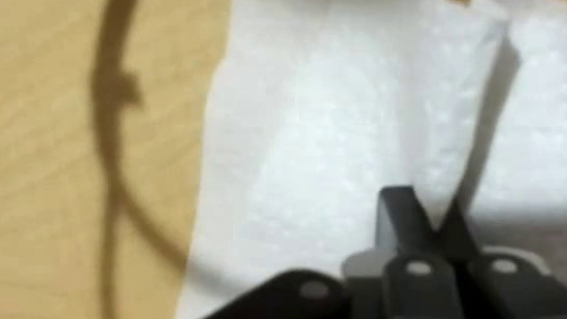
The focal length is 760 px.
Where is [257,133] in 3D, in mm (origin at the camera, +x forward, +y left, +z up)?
(199, 7, 7)

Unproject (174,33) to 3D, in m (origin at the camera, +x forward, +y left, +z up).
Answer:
(0.211, 0.030, 0.035)

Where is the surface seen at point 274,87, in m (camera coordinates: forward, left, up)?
(0.195, 0.002, 0.019)

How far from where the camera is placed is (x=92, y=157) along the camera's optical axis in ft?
0.757

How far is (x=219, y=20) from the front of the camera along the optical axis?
0.665ft

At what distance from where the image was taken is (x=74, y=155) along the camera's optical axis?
0.768ft

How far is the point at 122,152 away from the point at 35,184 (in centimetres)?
3.9

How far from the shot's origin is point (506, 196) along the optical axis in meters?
0.165

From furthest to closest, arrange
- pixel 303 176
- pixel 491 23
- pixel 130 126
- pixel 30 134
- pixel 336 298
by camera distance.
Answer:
pixel 30 134 → pixel 130 126 → pixel 303 176 → pixel 491 23 → pixel 336 298

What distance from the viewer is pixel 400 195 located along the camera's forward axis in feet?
0.537

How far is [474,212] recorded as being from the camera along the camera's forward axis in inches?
6.63

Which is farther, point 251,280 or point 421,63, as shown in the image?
point 251,280

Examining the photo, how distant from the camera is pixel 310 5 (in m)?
0.187

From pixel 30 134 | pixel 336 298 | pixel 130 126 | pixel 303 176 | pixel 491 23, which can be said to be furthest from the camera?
pixel 30 134

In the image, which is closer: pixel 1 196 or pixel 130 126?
pixel 130 126

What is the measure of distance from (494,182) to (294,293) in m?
0.068

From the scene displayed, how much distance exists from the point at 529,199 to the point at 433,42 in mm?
40

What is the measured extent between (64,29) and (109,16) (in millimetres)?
19

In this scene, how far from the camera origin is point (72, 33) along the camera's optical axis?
0.230 meters

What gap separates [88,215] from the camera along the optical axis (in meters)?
0.234

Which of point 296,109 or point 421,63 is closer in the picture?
point 421,63

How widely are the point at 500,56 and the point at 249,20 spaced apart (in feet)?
0.216

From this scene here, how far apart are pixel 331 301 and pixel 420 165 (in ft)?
0.183
